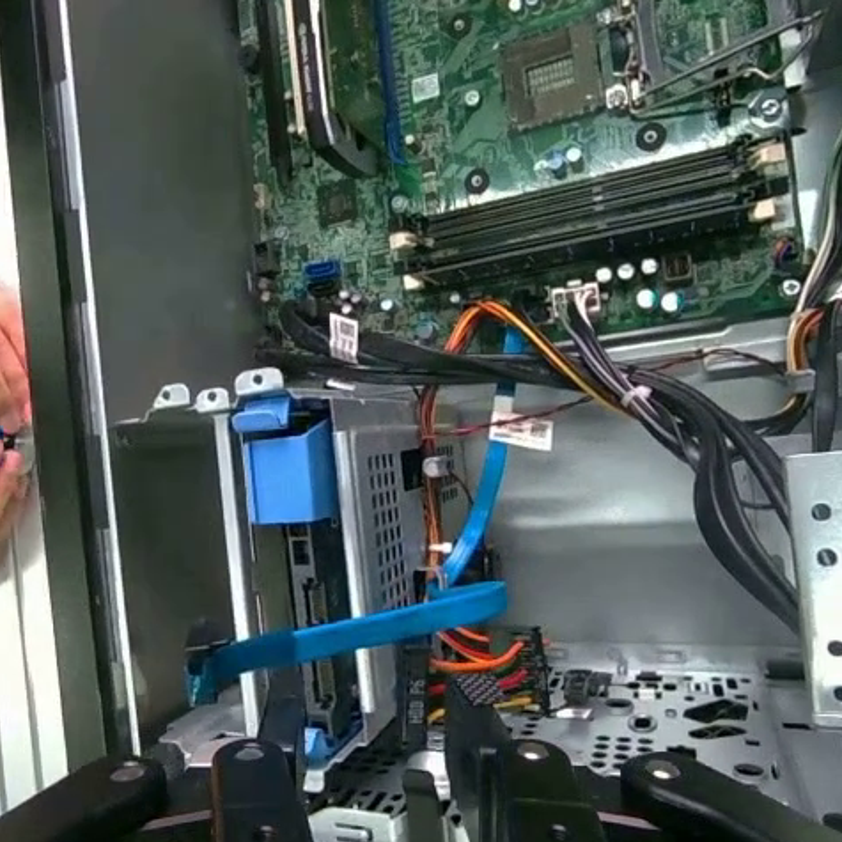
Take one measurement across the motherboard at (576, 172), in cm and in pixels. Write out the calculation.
Real size ≈ 24.7 cm
Opposite edges: (254, 172), (789, 172)
Size in the image = 789 - 254 = 535 px
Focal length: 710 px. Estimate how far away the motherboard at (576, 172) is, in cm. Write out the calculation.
Distance = focal length * real size / size in the image = 710 * 24.7 / 535 = 32.8 cm
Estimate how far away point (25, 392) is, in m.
0.459
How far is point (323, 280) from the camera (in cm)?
35.5
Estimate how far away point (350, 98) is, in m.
0.299
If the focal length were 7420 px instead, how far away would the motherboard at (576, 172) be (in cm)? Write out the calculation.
Distance = focal length * real size / size in the image = 7420 * 24.7 / 535 = 342.6 cm
